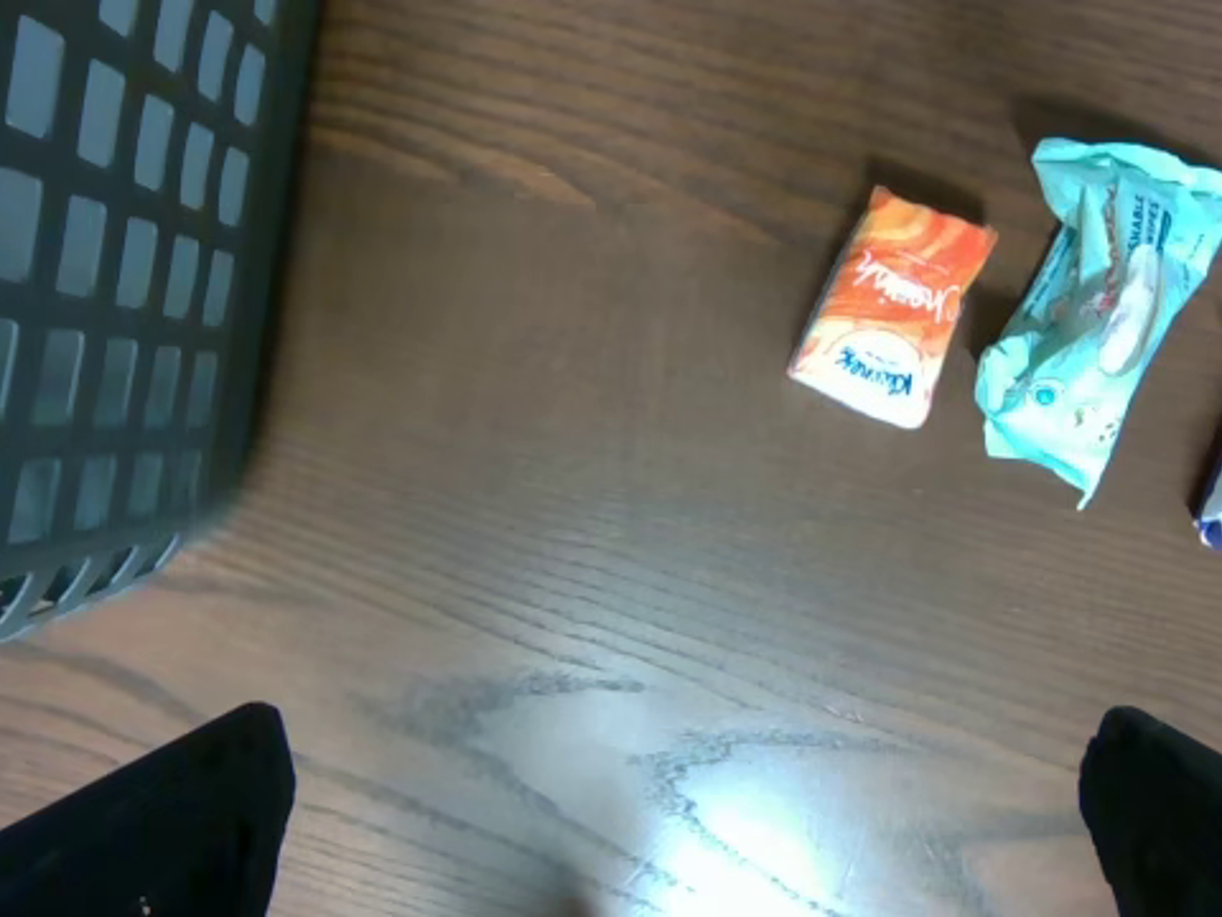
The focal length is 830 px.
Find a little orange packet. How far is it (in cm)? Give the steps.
Location: (871, 352)
Opposite edges: (852, 406), (930, 210)
Size in the image = sqrt((930 - 852)^2 + (406 - 210)^2) = 211 px
Real size ≈ 7.2 cm
Distance from the camera = focal length * real size / size in the image = 830 * 7.2 / 211 = 28.3 cm
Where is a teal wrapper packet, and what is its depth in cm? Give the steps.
Location: (1149, 207)
Opposite edges: (990, 455), (1158, 152)
Size in the image = sqrt((1158 - 990)^2 + (455 - 152)^2) = 346 px
Real size ≈ 11.7 cm
Distance from the camera = focal length * real size / size in the image = 830 * 11.7 / 346 = 28.1 cm
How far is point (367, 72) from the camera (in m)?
0.337
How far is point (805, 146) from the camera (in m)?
0.321
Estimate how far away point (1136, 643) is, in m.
0.312
